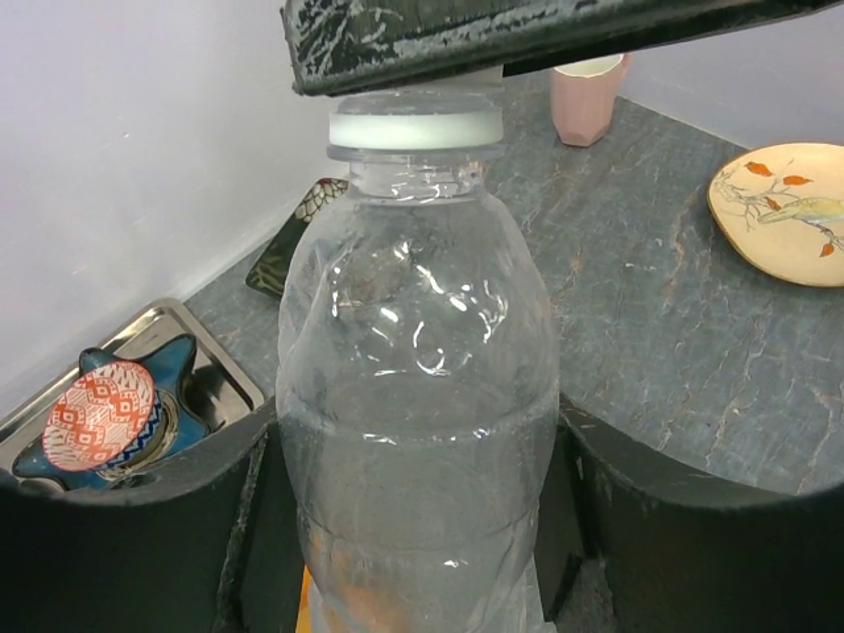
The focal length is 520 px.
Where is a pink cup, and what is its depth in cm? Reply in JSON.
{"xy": [587, 99], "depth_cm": 60.7}
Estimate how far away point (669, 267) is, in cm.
55.9
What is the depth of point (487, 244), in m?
0.09
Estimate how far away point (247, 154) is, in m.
0.65
